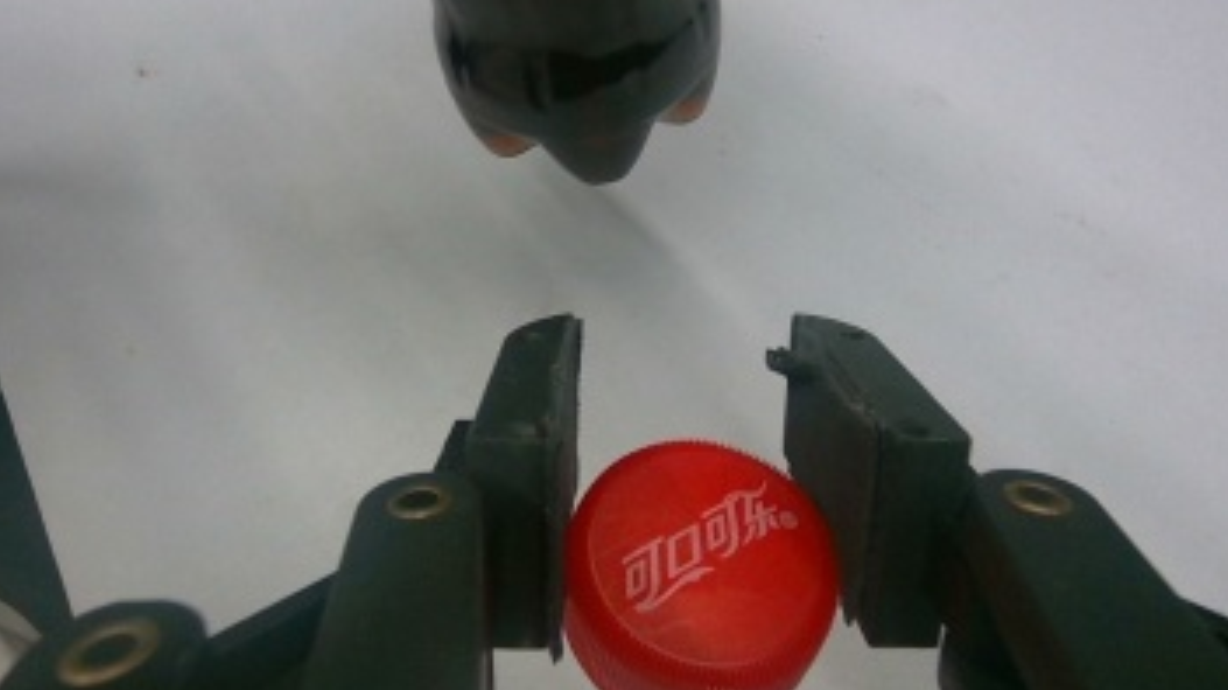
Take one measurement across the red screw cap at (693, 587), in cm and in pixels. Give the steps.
Actual size ~ 2.8 cm
Edges: (572, 526), (819, 650)
Size in the image = sqrt((819 - 572)**2 + (650 - 526)**2) = 276 px
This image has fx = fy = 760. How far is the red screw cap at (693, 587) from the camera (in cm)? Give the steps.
Depth = focal length * actual size / size in the image = 760 * 2.8 / 276 = 7.7 cm
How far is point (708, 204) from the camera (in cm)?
22.6
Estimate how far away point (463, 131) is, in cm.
25.7
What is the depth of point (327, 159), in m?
0.26
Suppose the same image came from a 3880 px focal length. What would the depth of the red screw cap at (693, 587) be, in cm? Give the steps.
Depth = focal length * actual size / size in the image = 3880 * 2.8 / 276 = 39.4 cm
